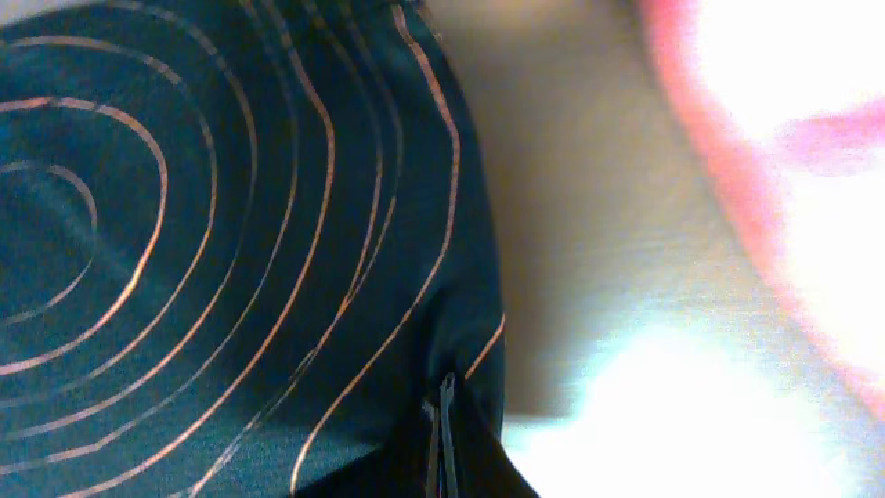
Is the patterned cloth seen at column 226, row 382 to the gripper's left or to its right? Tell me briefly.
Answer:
Left, I think.
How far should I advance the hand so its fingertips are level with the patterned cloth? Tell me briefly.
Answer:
Still 14 mm.
